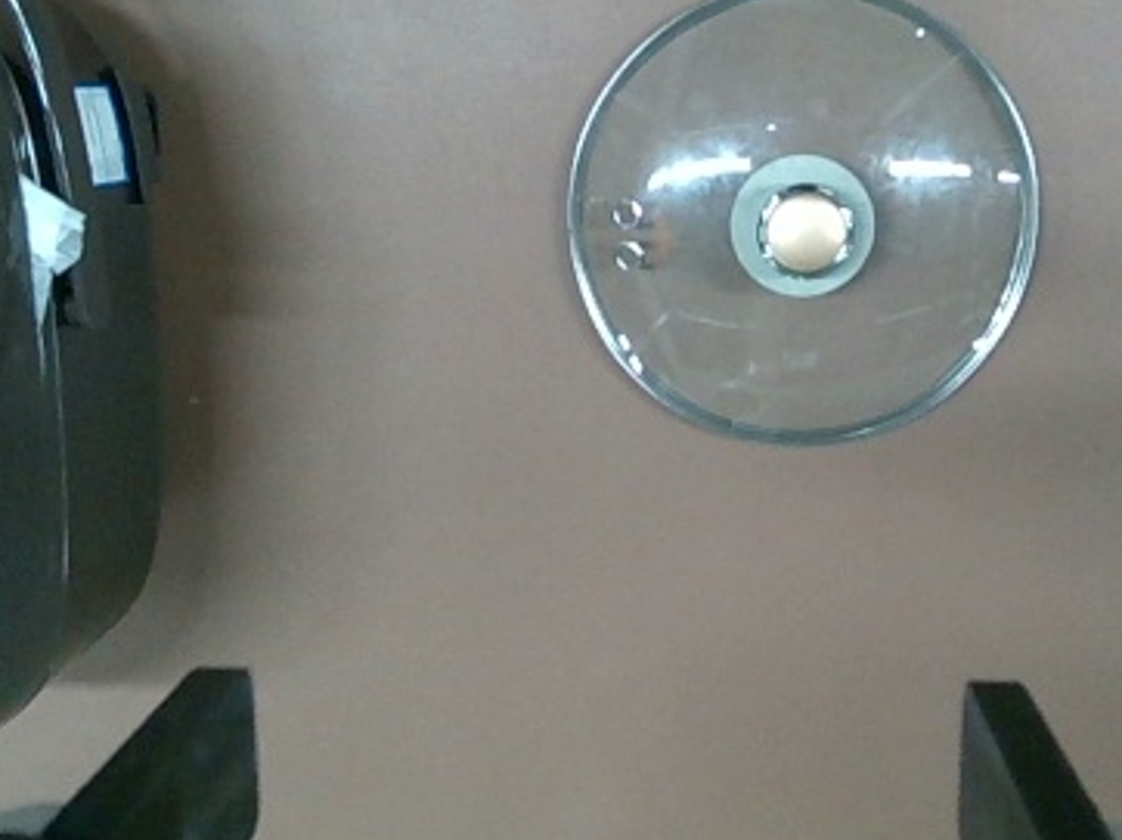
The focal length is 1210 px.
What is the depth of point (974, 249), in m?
0.625
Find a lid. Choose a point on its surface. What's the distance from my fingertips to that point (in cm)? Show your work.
Where the fingertips would meet: pixel (610, 746), depth: about 16.4 cm
Lid: pixel (804, 203), depth: about 56.7 cm
Ahead = object depth - fingertip depth = 56.7 - 16.4 = 40.3 cm
Right of the fingertips: about 6.6 cm
Down from the fingertips: about -10.4 cm
Total distance = sqrt(ahead^2 + right^2 + down^2) = sqrt(40.3^2 + 6.6^2 + (-10.4)^2) = 42.1 cm
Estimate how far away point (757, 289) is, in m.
0.630
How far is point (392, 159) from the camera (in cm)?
62.5
